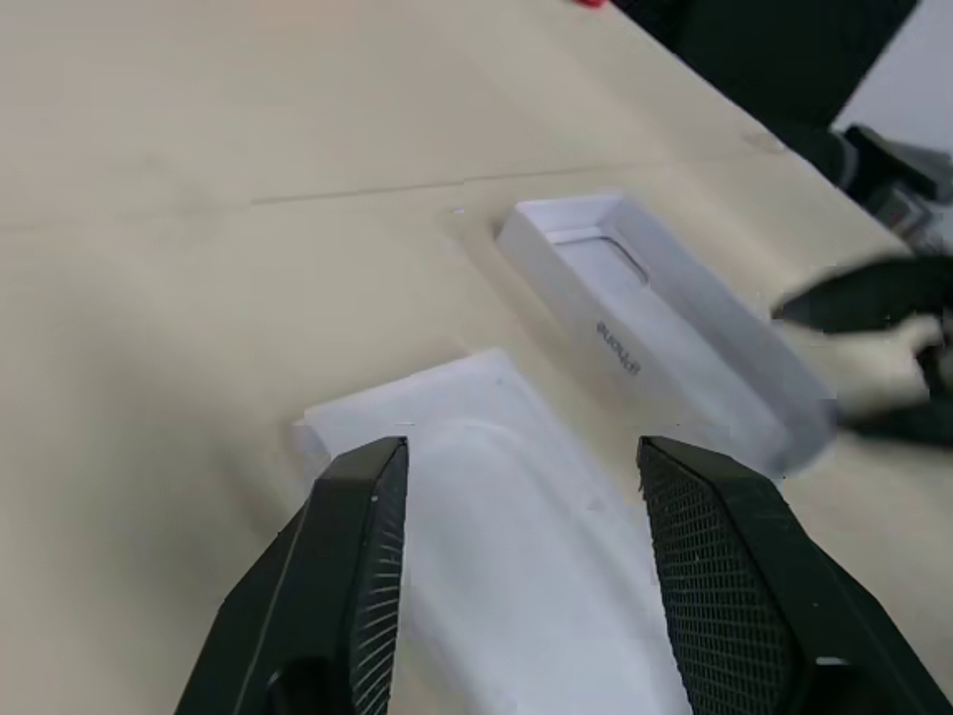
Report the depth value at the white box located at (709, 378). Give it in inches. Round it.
13in.
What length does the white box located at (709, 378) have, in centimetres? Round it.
18cm.
